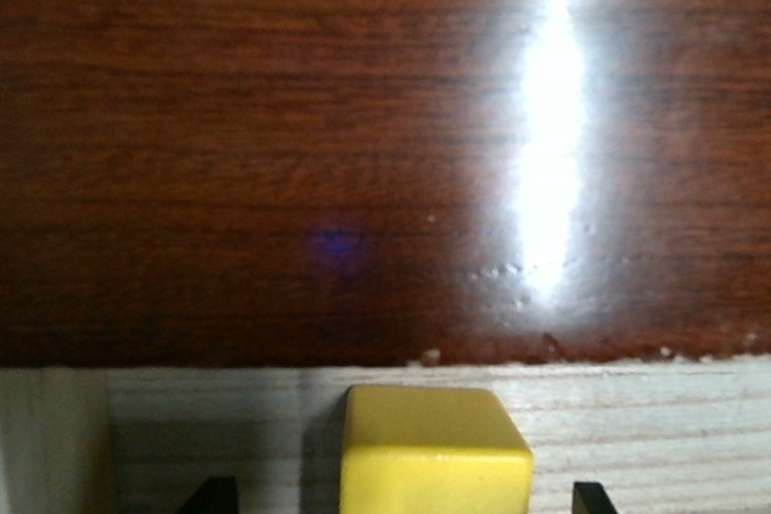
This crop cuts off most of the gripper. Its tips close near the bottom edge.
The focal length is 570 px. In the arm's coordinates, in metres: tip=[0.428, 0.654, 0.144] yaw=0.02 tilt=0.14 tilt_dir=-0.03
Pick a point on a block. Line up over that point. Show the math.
Block: at (436, 477)
Where the gripper would land: (410, 495)
Offset right in the image: about 0.005 m
Offset up in the image: about 0.014 m
Image right, in the arm's axes = (cos(yaw), sin(yaw)) = (cos(0.02), sin(0.02)) = (1.000, 0.020)
Image up, in the arm's axes = (-sin(yaw), cos(yaw)) = (-0.020, 1.000)
Move = offset right * image right + offset up * image up = 0.005 * (1.000, 0.020) + 0.014 * (-0.020, 1.000) = (0.005, 0.014) m
Goal = tip + move = (0.428, 0.654) + (0.005, 0.014) = (0.433, 0.668) m
Distance to move = sqrt(0.005^2 + 0.014^2) = 0.015 m
Already lined up (within 0.02 m)? 0.015 < 0.02, so yes
